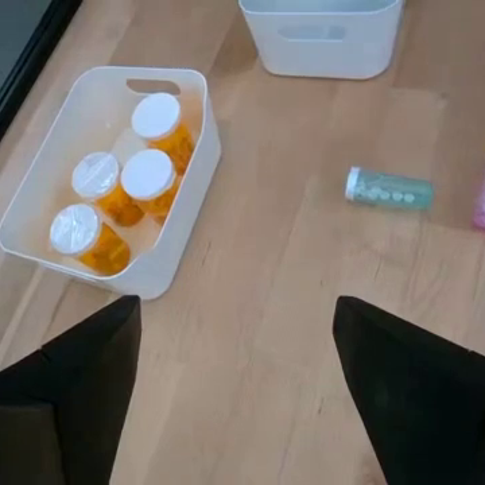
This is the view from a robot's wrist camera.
Would a rightward swipe starting at the yellow bottle at pixel (x=159, y=127), as seen by the camera, head toward the teal bottle at pixel (x=377, y=189)?
yes

To approach the teal bottle at pixel (x=377, y=189) from its side facing toward the gripper, should you come in from the left or right, in the camera's view?
left

